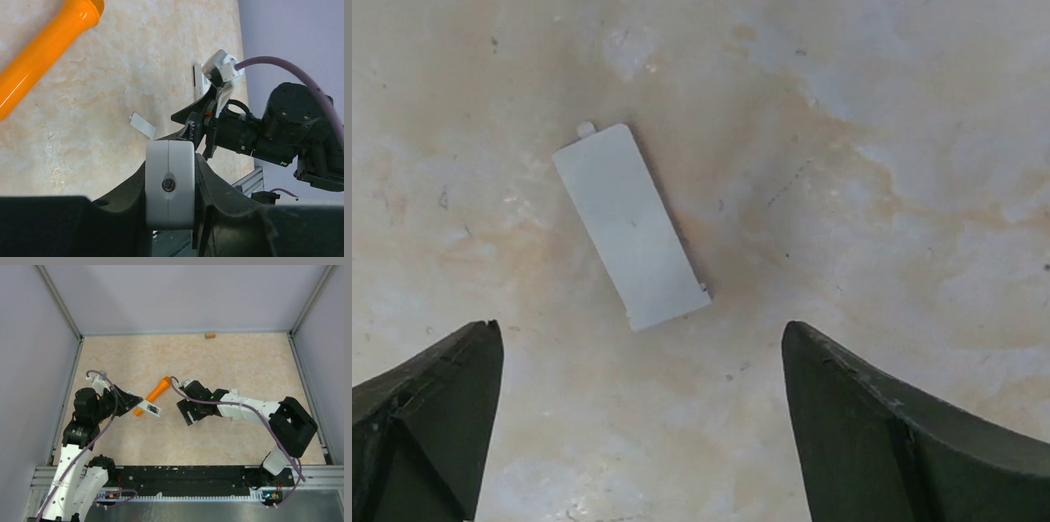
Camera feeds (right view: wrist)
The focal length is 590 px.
> gripper aperture needed for the small flat white cover at (633, 223) (inches)? Number only.
1.0
> Sanity check: how long is the small flat white cover at (633, 223) really (inches)? Number only.
2.6
